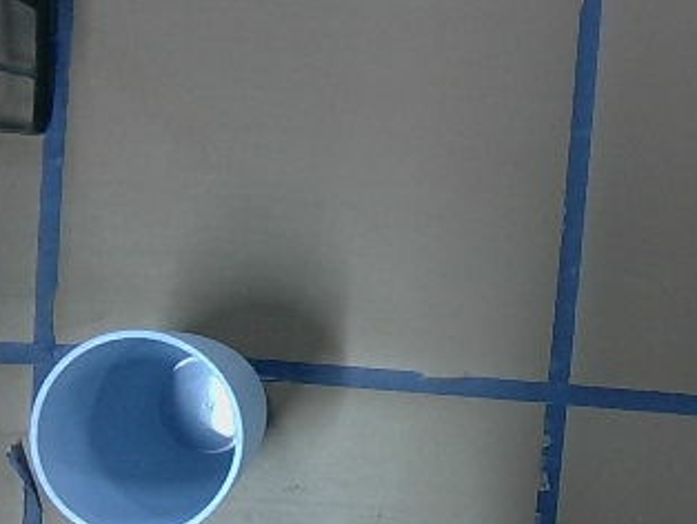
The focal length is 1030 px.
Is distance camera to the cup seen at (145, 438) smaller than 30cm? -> No.
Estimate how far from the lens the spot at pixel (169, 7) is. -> ~49.9cm.
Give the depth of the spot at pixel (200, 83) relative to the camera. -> ~49.7cm.
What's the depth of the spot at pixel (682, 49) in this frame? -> ~47.2cm.
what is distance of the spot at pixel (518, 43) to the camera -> ~48.1cm.
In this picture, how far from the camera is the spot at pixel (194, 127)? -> ~49.7cm.
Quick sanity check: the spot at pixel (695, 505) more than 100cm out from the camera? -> No.
